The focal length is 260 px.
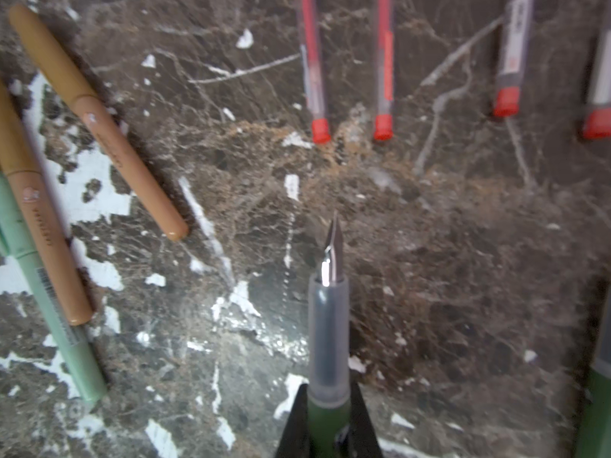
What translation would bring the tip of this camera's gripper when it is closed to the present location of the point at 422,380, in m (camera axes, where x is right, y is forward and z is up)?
(0.045, 0.015, -0.012)

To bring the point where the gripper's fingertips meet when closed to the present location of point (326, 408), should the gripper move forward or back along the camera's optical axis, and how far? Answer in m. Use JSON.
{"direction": "back", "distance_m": 0.029}

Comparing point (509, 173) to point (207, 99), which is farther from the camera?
point (207, 99)

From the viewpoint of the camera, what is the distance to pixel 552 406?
0.322ft

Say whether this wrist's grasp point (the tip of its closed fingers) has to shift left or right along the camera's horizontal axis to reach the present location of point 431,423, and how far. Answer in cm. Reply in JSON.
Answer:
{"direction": "right", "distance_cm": 4.8}

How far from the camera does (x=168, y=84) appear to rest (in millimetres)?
135

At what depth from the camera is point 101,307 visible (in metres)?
0.15

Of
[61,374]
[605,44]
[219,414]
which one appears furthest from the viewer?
[61,374]

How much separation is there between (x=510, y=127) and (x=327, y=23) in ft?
0.29

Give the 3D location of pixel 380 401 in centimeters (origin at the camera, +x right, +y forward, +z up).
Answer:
(3.4, 11.5, -7.3)

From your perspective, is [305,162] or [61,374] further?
[61,374]

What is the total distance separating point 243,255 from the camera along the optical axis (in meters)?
0.13

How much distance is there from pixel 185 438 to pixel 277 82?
175 millimetres

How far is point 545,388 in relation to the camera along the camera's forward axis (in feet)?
0.32

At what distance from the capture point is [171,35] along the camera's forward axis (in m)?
0.13

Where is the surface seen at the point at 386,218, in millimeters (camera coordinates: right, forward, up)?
(36, 112, 4)

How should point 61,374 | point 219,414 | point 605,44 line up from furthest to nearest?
point 61,374
point 219,414
point 605,44

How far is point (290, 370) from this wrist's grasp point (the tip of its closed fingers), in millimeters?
36

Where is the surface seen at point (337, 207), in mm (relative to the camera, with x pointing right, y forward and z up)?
(15, 117, 9)

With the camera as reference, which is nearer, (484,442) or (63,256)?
(484,442)

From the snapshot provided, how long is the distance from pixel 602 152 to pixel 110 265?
233 mm

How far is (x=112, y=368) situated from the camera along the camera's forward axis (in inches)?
5.90

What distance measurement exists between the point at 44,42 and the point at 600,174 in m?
0.26

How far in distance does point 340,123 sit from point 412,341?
0.10m

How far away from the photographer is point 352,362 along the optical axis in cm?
11.7

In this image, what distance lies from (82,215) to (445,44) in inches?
7.79

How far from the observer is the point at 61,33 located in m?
0.15
